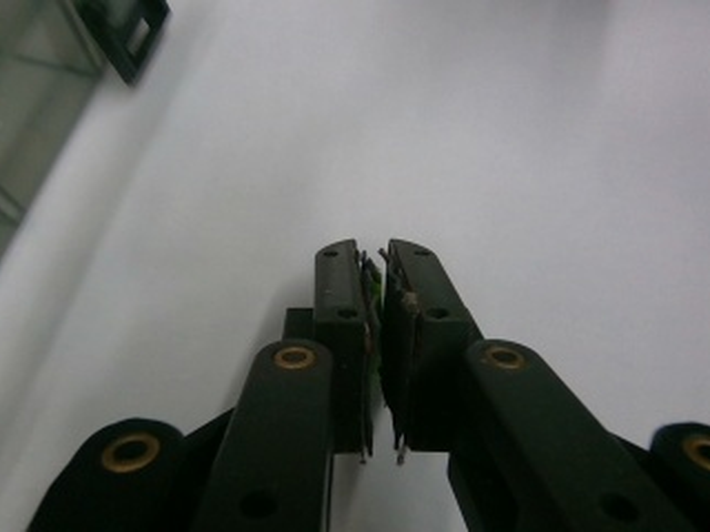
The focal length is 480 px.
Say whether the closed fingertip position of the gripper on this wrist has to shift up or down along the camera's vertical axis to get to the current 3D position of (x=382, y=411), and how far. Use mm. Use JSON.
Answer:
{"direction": "down", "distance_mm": 20}

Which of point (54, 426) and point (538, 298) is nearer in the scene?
point (54, 426)

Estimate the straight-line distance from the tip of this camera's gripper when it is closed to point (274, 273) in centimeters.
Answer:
2.4

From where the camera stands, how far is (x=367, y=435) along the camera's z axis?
0.304ft

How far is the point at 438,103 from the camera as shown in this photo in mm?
143

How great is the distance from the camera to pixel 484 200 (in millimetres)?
133

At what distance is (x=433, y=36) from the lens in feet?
0.501

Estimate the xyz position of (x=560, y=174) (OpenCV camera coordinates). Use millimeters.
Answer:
(58, -26, 139)

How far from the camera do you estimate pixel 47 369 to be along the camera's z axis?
10.4 centimetres

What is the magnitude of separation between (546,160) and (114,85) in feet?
0.411

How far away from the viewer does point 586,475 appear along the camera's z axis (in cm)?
5.1

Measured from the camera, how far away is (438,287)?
85 mm

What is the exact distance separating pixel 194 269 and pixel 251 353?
0.026m

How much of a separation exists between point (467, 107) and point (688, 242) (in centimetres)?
7.1

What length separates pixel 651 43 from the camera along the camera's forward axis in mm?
162

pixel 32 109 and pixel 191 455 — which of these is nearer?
pixel 191 455

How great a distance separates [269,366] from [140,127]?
92mm

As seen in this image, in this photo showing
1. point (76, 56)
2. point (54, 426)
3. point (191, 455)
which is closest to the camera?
point (191, 455)

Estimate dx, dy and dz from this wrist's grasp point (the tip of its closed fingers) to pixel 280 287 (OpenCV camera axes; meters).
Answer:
(-0.021, -0.002, 0.003)

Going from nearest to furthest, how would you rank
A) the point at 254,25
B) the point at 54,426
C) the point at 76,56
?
the point at 54,426
the point at 76,56
the point at 254,25

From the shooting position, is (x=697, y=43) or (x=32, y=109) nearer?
(x=32, y=109)

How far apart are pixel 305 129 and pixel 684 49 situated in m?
0.128

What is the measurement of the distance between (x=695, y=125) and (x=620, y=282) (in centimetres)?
6.2

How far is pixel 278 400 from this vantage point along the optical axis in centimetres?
6.2

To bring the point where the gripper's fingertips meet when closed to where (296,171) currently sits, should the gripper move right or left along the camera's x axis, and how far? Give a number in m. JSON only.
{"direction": "left", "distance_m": 0.019}

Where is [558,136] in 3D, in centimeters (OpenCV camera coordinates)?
(5.9, -3.8, 14.4)

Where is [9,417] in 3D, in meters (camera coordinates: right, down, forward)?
(-0.075, 0.033, 0.099)
